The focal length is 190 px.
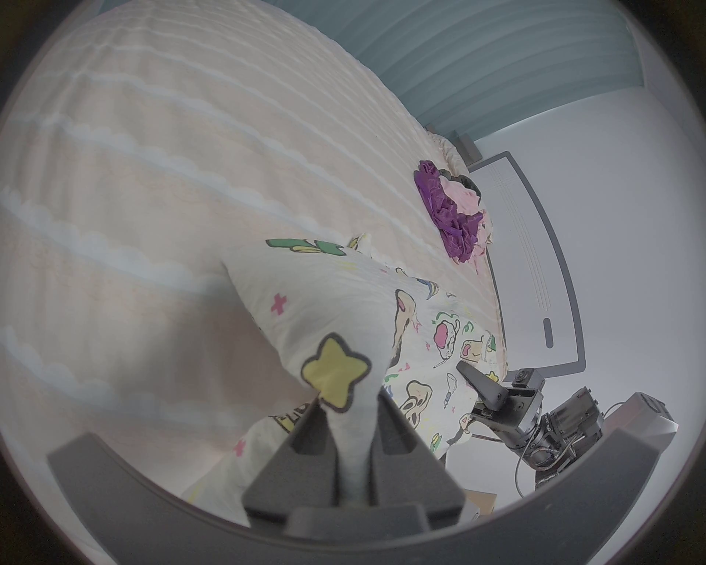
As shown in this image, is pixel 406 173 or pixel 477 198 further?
pixel 477 198

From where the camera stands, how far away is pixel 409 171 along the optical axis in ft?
1.354

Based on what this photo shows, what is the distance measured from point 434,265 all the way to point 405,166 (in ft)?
0.830

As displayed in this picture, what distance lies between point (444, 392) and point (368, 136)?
419mm

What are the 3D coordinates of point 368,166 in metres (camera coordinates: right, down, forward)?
(0.026, -0.186, 0.277)

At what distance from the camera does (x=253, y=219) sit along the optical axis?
0.433 ft

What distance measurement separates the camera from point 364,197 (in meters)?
0.243

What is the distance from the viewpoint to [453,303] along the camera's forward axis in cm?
17.5

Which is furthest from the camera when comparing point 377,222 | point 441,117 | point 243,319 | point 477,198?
point 441,117

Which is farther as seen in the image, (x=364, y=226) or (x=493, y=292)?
(x=493, y=292)

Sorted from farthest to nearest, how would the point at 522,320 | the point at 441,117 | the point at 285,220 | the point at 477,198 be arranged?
the point at 441,117 > the point at 522,320 > the point at 477,198 > the point at 285,220

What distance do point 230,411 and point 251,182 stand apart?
16.6 cm

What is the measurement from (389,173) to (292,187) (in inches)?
9.37

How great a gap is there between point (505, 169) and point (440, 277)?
1338 millimetres

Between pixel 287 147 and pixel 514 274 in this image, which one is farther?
pixel 514 274

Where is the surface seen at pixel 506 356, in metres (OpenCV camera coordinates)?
(0.828, 0.399, 0.810)

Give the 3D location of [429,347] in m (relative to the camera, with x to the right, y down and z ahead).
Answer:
(0.060, 0.050, 0.139)

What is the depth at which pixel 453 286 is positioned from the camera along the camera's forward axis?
41.7cm

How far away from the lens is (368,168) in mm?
274

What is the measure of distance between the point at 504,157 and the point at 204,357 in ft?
5.803

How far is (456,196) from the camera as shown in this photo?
1.700 feet

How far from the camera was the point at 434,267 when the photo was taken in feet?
1.159

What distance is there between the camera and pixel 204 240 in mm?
104
